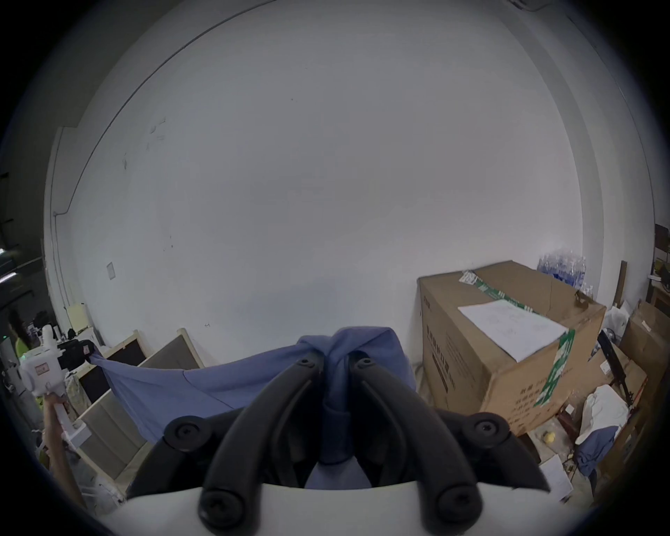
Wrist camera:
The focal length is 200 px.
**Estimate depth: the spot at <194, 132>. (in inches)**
~31.5 inches

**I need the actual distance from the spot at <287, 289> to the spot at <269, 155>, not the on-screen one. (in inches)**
~25.9 inches

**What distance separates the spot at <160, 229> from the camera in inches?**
~38.2 inches

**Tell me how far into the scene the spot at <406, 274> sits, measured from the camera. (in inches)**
~34.3 inches

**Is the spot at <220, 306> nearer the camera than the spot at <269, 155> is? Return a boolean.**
false

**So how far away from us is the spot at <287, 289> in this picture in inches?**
~37.6 inches

